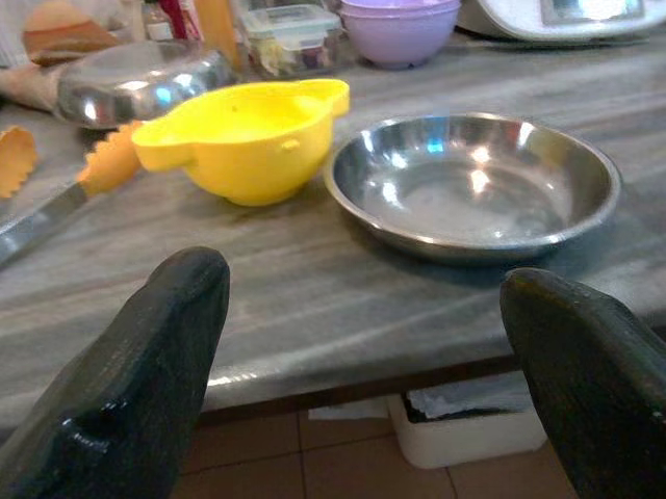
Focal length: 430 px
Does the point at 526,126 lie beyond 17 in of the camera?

no

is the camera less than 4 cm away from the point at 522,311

no

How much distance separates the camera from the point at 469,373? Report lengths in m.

0.196

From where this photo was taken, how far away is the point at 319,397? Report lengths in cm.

18.6

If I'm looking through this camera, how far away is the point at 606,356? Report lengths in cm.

6.4

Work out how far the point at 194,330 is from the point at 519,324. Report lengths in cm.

6.8

